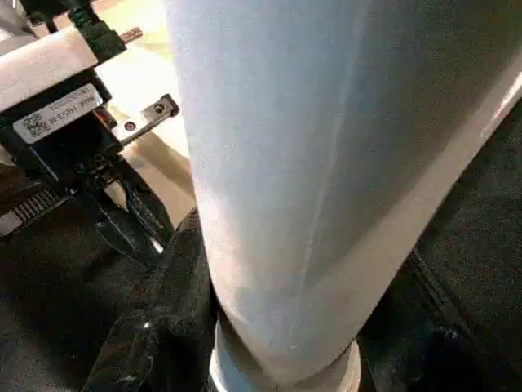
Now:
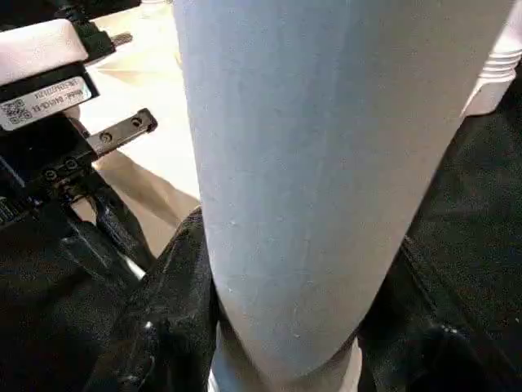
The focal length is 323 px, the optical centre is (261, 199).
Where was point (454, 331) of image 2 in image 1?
on the gripper
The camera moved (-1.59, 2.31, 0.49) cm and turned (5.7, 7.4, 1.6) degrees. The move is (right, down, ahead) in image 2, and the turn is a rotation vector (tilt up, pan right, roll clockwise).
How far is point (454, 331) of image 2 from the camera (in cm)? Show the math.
Match in image 1: it moves with the camera, so can't triangulate
Depth by eye ~ 6.0 cm
